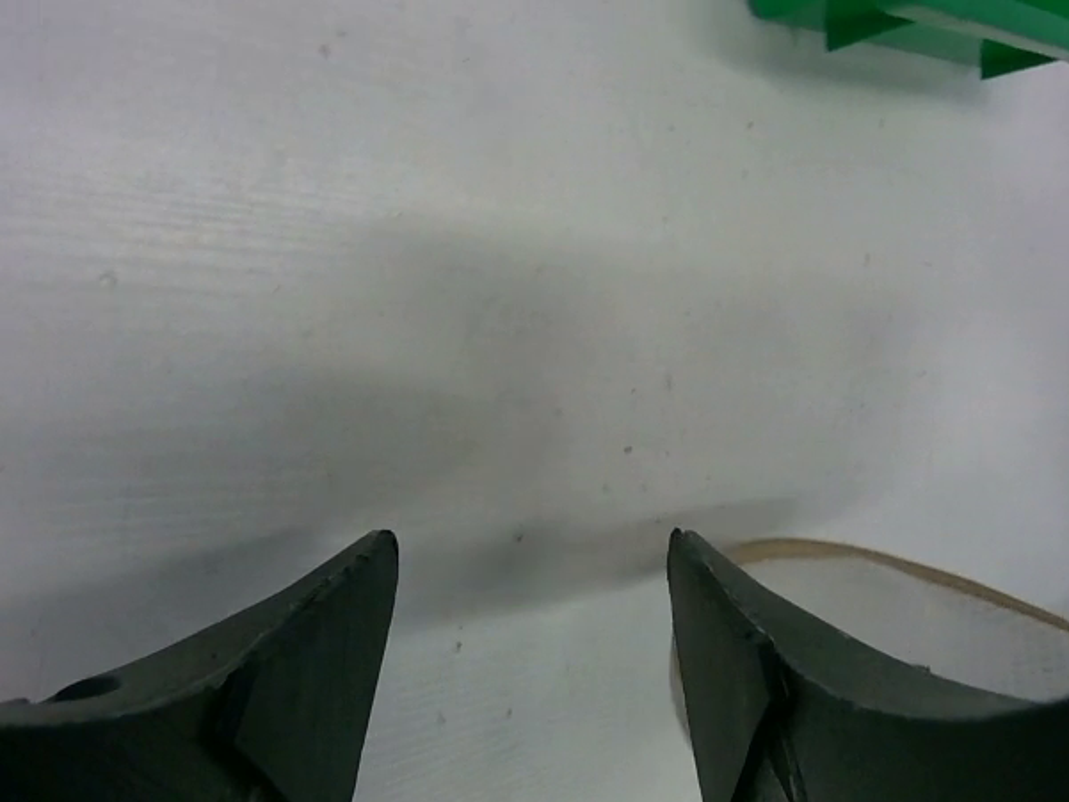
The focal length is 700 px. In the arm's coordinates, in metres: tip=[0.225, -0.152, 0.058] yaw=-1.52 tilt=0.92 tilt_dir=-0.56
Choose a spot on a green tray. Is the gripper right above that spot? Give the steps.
Green tray: pixel (998, 32)
Spot straight below the gripper: (428, 496)
Offset right in the picture ~ 0.213 m
Offset up in the picture ~ 0.161 m
Picture right, in the arm's axes = (cos(yaw), sin(yaw)) = (cos(-1.52), sin(-1.52)) = (0.051, -0.999)
Picture up, in the arm's axes = (-sin(yaw), cos(yaw)) = (0.999, 0.051)
Move = offset right * picture right + offset up * picture up = 0.213 * (0.051, -0.999) + 0.161 * (0.999, 0.051) = (0.172, -0.205) m
Target = tip + move = (0.225, -0.152) + (0.172, -0.205) = (0.397, -0.357) m
Length of the move = sqrt(0.172**2 + (-0.205)**2) = 0.268 m
Lined up (within 0.02 m)? 0.268 >= 0.02, so no
